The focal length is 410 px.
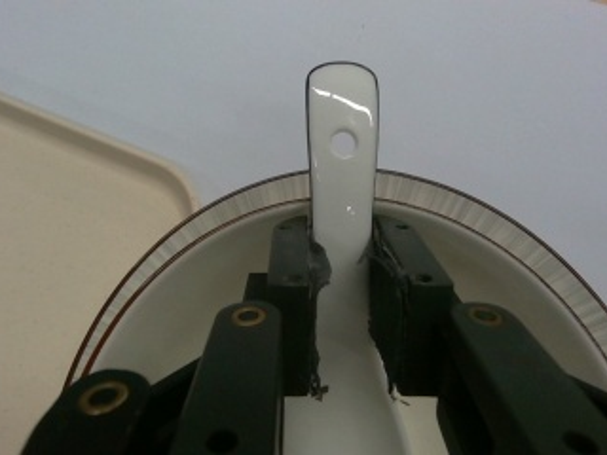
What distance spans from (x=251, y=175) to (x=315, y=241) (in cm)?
10.7

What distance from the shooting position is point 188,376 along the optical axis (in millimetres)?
68

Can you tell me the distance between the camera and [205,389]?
5.4 centimetres

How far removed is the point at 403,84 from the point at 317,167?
15.9 centimetres

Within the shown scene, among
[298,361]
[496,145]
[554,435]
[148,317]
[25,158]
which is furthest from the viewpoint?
[496,145]

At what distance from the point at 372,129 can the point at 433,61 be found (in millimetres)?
175

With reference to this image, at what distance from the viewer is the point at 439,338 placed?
0.248ft

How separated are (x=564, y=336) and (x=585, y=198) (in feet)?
0.317

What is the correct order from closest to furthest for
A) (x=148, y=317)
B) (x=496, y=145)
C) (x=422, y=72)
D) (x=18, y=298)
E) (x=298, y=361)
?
(x=298, y=361) < (x=148, y=317) < (x=18, y=298) < (x=496, y=145) < (x=422, y=72)

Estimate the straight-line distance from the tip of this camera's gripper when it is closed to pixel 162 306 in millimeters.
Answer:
57

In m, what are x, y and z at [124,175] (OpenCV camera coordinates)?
(-0.082, -0.024, 0.189)

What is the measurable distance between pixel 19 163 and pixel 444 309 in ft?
0.655

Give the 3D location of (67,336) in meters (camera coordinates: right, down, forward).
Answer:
(-0.090, 0.042, 0.156)

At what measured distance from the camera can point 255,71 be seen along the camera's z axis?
22.7cm

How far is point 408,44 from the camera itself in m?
0.242

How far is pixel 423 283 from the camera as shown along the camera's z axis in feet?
0.245

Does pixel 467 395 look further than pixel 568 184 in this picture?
No

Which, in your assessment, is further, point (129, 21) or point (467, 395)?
point (129, 21)

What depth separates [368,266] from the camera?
9.8 centimetres

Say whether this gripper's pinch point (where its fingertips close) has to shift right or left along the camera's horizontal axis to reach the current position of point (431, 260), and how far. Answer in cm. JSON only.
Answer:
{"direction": "right", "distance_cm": 1.7}

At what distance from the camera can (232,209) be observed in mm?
140

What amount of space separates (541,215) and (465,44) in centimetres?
11.6

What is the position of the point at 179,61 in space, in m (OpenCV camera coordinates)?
(-0.069, -0.092, 0.228)

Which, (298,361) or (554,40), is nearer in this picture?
(298,361)

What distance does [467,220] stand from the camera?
14.5 centimetres

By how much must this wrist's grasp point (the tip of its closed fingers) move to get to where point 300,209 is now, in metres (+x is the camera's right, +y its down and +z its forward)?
(-0.010, -0.012, 0.025)

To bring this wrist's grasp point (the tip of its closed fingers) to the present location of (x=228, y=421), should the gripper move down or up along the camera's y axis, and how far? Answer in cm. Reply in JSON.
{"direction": "down", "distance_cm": 1.7}
